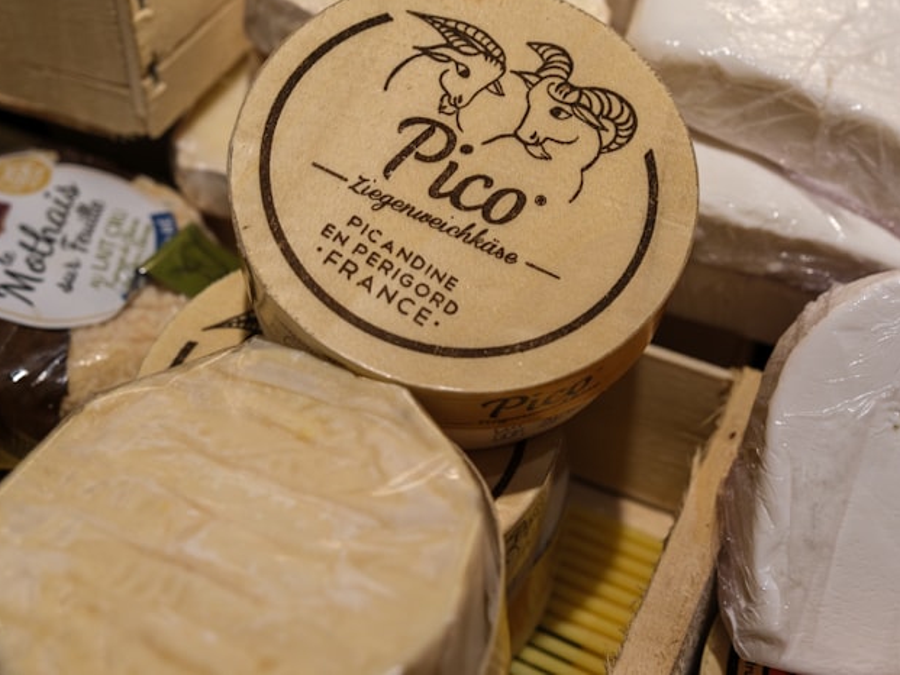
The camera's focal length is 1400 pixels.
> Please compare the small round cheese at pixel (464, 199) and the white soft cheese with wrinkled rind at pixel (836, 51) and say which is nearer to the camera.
The small round cheese
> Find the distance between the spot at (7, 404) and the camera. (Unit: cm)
Around 28.7 centimeters
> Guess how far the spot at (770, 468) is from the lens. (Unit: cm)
Around 24.6 centimeters
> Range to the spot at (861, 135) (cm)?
Around 28.0 centimeters
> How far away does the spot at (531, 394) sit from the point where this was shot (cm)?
Around 22.8 centimeters
